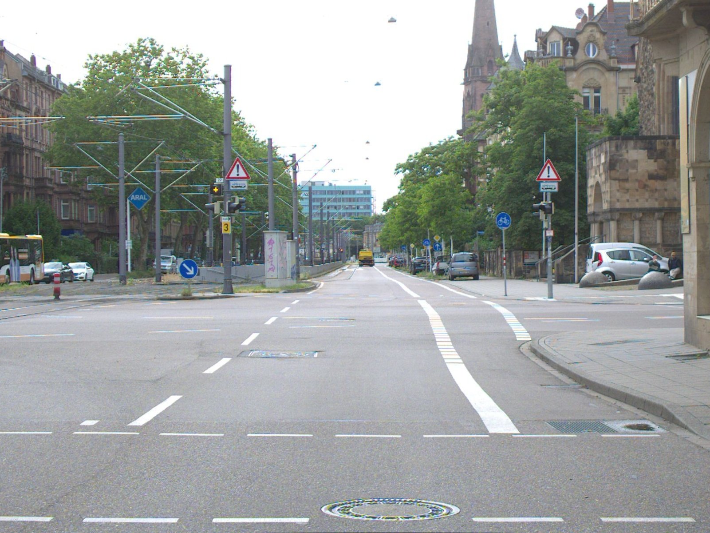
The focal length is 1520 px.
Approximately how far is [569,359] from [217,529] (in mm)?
13660

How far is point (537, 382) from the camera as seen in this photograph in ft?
61.6

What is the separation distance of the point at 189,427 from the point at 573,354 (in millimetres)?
10225

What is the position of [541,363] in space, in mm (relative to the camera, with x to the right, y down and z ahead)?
(2648, 1371, 21573)

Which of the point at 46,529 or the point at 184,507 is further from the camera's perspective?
the point at 184,507

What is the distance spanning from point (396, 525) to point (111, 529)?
1521 millimetres

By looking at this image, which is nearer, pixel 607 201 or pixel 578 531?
pixel 578 531

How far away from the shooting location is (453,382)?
1839 cm

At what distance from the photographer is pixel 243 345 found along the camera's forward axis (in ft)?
80.2

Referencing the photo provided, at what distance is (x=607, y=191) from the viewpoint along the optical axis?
76623 millimetres

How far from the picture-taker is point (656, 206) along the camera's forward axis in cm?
7164

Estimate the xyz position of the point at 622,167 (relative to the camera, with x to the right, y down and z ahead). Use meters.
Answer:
(12.66, -4.65, 71.77)

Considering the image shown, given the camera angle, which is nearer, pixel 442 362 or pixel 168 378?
pixel 168 378

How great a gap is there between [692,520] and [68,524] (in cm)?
340

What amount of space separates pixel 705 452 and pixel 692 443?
0.69 meters

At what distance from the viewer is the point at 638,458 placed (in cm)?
1107

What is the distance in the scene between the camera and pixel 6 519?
835 cm

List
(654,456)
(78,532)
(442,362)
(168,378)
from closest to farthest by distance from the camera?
(78,532)
(654,456)
(168,378)
(442,362)

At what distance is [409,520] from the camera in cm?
840

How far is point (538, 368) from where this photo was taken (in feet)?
67.9

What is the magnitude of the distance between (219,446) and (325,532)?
3661 mm

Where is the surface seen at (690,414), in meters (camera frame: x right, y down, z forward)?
(2.96, 1.30, 13.36)

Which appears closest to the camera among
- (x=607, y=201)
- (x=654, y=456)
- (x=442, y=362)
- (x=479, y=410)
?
(x=654, y=456)
